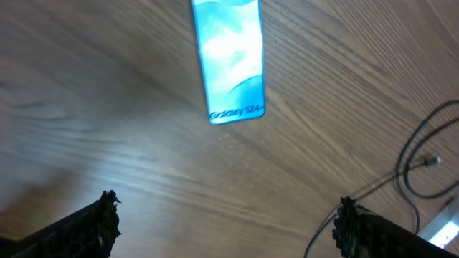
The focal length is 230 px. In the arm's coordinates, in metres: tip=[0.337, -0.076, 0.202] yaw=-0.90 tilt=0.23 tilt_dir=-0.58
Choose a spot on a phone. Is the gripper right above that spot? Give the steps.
Phone: pixel (228, 27)
Spot straight below the gripper: (191, 93)
Gap right in the image ≈ 0.044 m
Gap up in the image ≈ 0.075 m
Image right, in the arm's axes = (cos(yaw), sin(yaw)) = (cos(-0.90), sin(-0.90)) = (0.622, -0.783)
Image up, in the arm's axes = (-sin(yaw), cos(yaw)) = (0.783, 0.622)
Move = gap right × image right + gap up × image up = 0.044 × (0.622, -0.783) + 0.075 × (0.783, 0.622) = (0.086, 0.012) m
Target = tip + move = (0.337, -0.076) + (0.086, 0.012) = (0.423, -0.064) m
Distance to move = √(0.086² + 0.012²) = 0.087 m
Lined up (within 0.02 m)? 0.087 ≥ 0.02, so no
